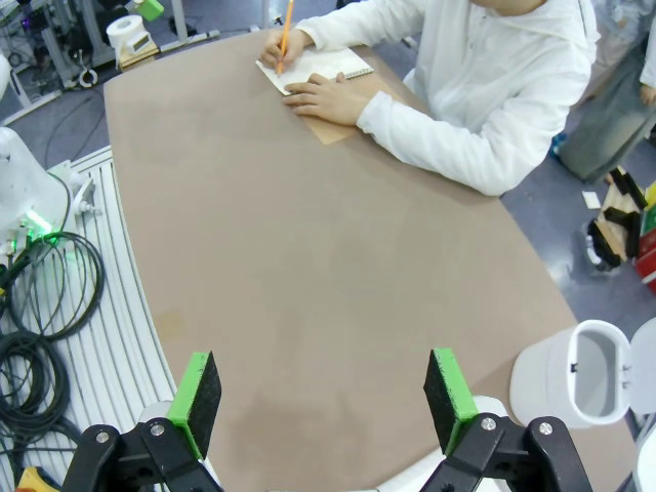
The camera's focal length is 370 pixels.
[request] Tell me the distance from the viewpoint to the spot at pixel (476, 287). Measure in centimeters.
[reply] around 53.8cm
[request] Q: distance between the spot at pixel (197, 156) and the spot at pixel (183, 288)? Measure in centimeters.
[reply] around 23.6cm
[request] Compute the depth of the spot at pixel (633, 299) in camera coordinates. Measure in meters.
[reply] around 1.630m
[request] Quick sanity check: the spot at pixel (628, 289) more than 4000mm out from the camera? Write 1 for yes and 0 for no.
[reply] 0
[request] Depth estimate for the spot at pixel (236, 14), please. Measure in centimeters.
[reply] around 229.5cm
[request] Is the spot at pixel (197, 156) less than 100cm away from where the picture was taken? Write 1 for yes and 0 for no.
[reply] 1
